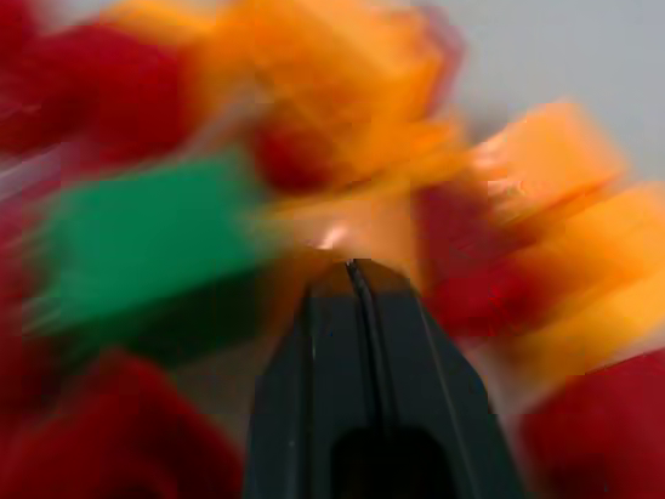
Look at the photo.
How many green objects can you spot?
One

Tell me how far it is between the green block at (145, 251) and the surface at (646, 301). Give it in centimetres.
About 10.7 cm.

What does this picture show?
A dark gripper with its jaws closed points at a blurry jumble of red, orange, yellow and green objects, some of them block-shaped, on a pale surface.

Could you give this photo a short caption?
Gripper above a blurry colourful pile

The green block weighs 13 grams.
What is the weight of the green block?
13 grams

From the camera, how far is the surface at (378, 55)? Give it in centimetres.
Close to 11.1 cm.

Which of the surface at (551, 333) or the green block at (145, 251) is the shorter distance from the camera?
It's the green block at (145, 251).

